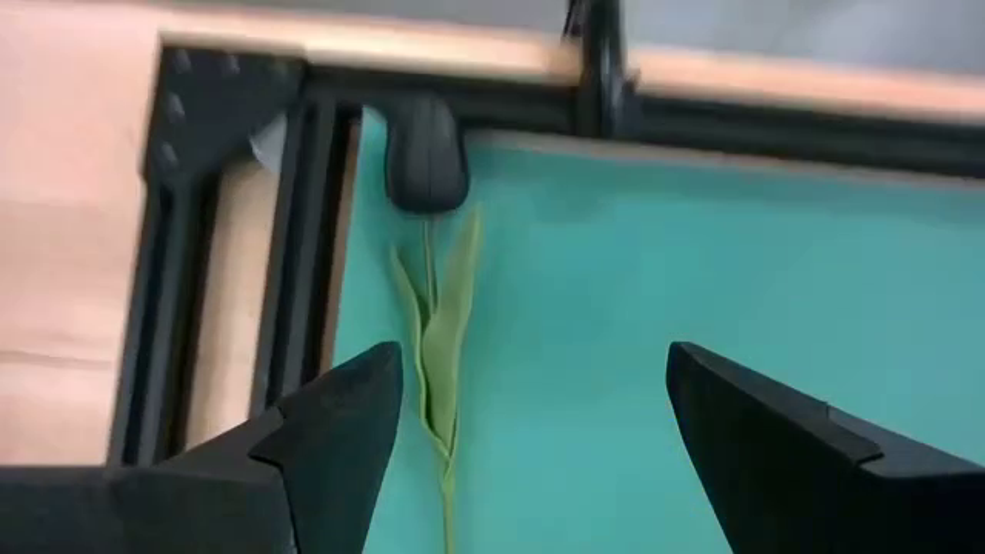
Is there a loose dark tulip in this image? Yes.
